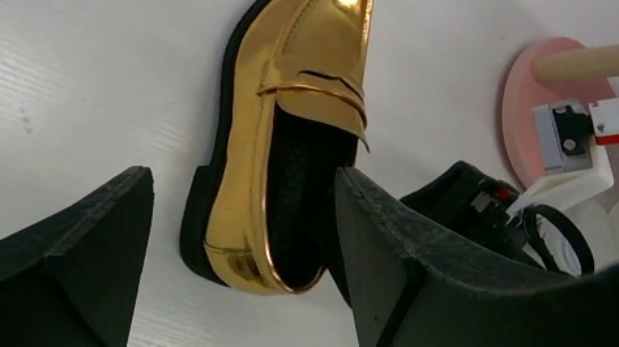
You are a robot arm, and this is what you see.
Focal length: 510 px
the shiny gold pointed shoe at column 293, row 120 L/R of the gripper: right
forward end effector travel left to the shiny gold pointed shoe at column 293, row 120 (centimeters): 13
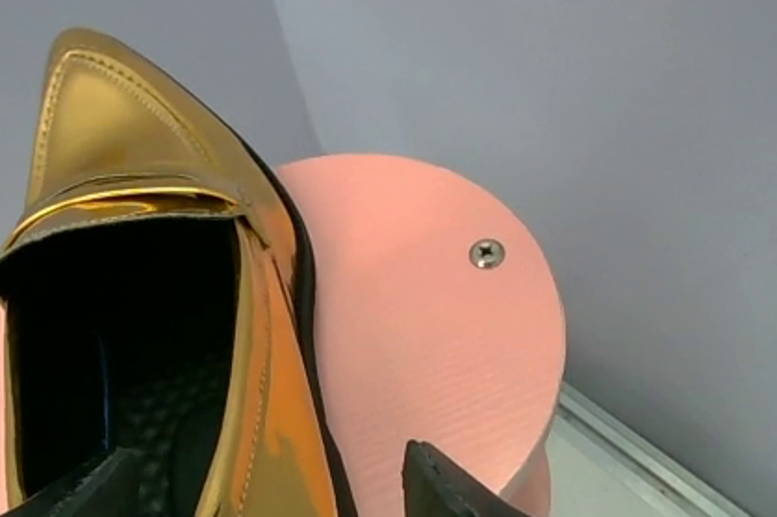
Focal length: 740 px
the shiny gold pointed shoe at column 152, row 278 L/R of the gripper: left
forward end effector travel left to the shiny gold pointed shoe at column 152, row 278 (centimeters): 10
